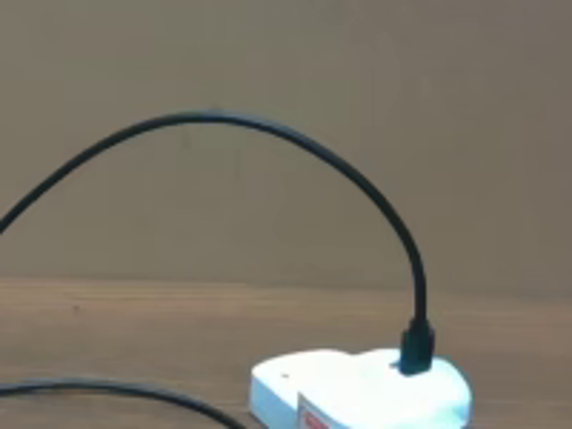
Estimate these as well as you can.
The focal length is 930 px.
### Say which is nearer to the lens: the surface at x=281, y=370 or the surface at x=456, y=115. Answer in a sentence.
In the comparison between the surface at x=281, y=370 and the surface at x=456, y=115, the closer to the camera is the surface at x=281, y=370.

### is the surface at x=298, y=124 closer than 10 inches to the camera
no

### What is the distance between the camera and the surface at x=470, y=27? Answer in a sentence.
The surface at x=470, y=27 has a depth from the camera of 23.8 inches.

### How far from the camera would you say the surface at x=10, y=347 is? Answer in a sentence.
The depth of the surface at x=10, y=347 is 20.5 inches.

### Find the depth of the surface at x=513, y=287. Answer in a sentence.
The estimated depth of the surface at x=513, y=287 from the camera is 26.1 inches.

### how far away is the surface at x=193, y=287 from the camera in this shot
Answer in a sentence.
Looking through the camera, the surface at x=193, y=287 is about 24.6 inches away.

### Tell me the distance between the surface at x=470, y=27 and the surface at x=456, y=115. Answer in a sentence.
The distance from the surface at x=470, y=27 to the surface at x=456, y=115 is 2.1 inches.

